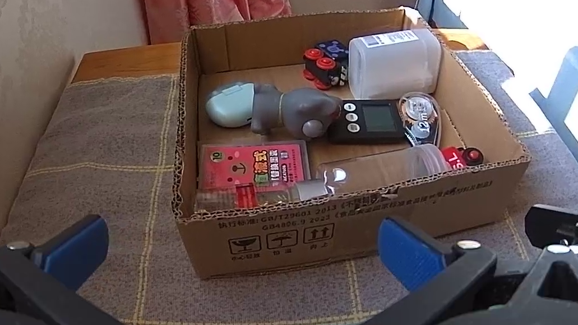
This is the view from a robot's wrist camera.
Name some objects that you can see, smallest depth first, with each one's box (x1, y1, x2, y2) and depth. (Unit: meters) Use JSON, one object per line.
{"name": "cardboard box", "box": [173, 8, 530, 278], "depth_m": 0.262}
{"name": "red black toy", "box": [441, 147, 484, 169], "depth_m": 0.300}
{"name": "gray elephant toy", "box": [251, 83, 342, 139], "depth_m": 0.332}
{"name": "black digital device", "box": [328, 99, 408, 144], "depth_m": 0.366}
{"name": "white plastic container", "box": [349, 29, 441, 100], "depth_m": 0.375}
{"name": "red black toy", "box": [303, 40, 349, 90], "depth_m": 0.415}

